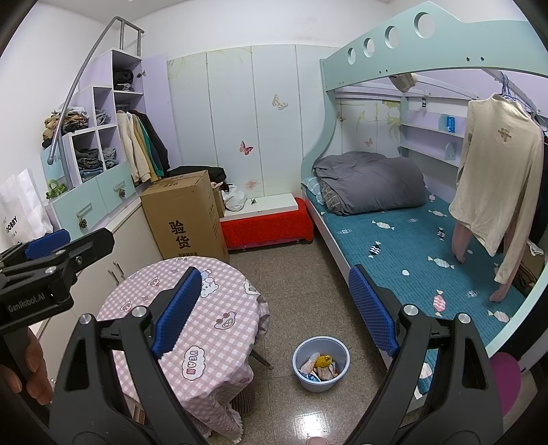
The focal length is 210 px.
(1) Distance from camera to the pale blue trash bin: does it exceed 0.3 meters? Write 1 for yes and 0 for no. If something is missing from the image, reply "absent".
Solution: 1
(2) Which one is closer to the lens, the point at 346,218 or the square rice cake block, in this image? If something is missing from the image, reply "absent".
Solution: absent
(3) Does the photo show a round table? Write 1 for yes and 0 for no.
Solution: 1
